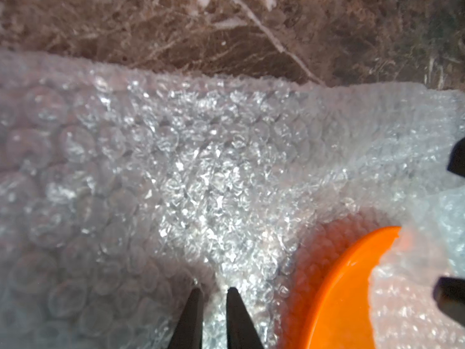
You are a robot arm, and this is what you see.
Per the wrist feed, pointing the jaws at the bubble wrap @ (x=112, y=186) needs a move up.
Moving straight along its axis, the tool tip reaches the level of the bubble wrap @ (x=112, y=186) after 16mm.
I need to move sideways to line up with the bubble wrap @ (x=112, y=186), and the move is 42mm left.
